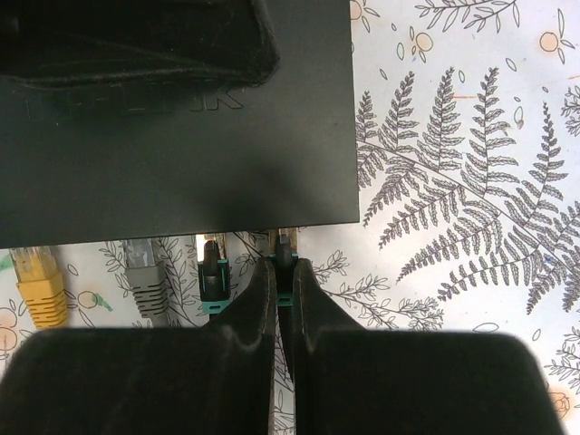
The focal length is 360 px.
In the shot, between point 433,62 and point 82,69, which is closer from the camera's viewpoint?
point 82,69

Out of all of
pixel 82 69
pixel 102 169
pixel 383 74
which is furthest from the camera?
pixel 383 74

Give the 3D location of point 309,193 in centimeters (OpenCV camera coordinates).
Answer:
(0.7, -1.0, 12.8)

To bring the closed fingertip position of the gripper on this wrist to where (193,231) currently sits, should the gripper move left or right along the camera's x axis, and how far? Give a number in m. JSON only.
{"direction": "left", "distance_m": 0.033}

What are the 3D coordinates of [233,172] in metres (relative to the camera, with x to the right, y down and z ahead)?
(-0.020, -0.017, 0.123)

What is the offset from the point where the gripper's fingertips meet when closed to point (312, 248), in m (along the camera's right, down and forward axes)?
(0.011, -0.007, 0.010)

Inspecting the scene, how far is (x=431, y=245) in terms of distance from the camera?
0.534 ft

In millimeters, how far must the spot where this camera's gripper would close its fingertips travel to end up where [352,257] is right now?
32

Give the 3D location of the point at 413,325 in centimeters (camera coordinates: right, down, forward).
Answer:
(5.8, 4.9, 16.7)

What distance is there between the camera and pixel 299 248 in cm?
15.9

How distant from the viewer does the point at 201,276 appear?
0.14 meters

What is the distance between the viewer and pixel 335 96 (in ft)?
0.41

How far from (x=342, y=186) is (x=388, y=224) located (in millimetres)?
42

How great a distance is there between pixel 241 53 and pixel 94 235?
0.256ft

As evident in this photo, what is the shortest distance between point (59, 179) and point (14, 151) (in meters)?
0.02

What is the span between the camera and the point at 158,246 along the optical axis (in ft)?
0.50

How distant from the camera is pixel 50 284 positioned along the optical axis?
0.14 metres

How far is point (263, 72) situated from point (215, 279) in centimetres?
7.8

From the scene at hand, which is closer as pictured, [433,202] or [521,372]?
[521,372]

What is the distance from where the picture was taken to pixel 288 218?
12.8cm

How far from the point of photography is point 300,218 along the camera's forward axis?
129 millimetres

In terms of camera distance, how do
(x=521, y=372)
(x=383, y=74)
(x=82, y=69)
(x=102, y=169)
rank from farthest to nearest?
1. (x=383, y=74)
2. (x=102, y=169)
3. (x=82, y=69)
4. (x=521, y=372)

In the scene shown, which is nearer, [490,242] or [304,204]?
[304,204]

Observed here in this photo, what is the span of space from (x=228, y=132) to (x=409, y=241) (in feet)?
0.31

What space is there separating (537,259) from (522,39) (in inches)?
3.92

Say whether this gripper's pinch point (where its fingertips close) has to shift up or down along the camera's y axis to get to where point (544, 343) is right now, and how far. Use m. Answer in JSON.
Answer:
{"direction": "down", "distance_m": 0.041}

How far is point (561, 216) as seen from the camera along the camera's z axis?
164 millimetres
